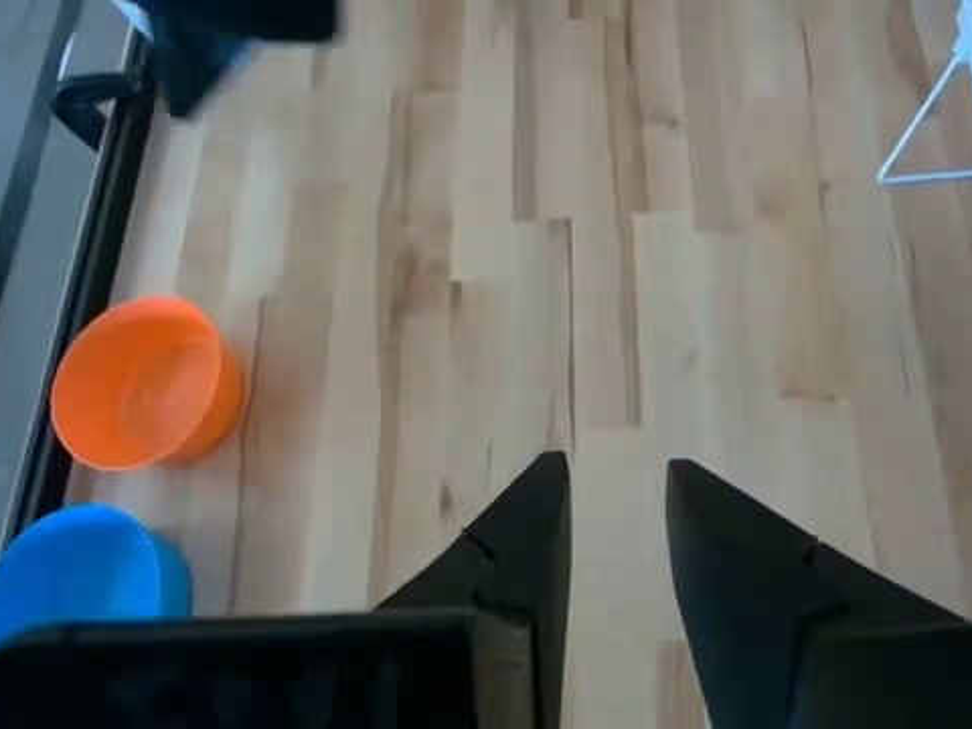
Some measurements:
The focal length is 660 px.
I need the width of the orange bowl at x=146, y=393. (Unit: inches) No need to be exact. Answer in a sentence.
From the image, the width of the orange bowl at x=146, y=393 is estimated at 5 in.
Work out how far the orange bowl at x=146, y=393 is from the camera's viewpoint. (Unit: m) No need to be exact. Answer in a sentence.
The distance between the lens and the orange bowl at x=146, y=393 is 0.47 m.
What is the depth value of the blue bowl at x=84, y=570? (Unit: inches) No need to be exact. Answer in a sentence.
From the lens, the blue bowl at x=84, y=570 is about 17 in away.
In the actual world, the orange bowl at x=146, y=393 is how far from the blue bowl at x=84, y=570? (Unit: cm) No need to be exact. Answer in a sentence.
The straight-line distance between the orange bowl at x=146, y=393 and the blue bowl at x=84, y=570 is 12 cm.
